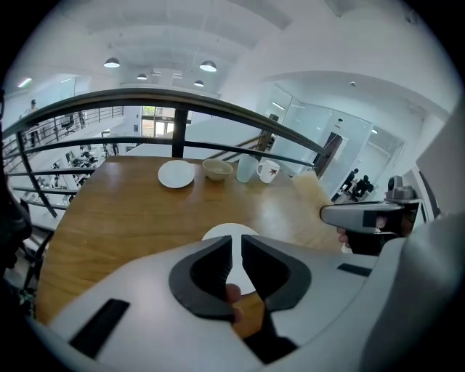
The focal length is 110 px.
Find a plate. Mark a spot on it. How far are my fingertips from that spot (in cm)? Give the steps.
Where the fingertips would meet: at (241, 235), depth ~ 11.0 cm
Plate: at (175, 174), depth ~ 36.2 cm
Forward = object depth - fingertip depth = 36.2 - 11.0 = 25.2 cm
Right of the fingertips ~ -21.6 cm
Down from the fingertips ~ -9.4 cm
Total distance = sqrt(forward**2 + right**2 + down**2) = sqrt(25.2**2 + (-21.6)**2 + (-9.4)**2) = 34.5 cm
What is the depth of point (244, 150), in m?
0.675
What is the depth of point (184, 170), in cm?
38.7
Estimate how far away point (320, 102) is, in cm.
246.6
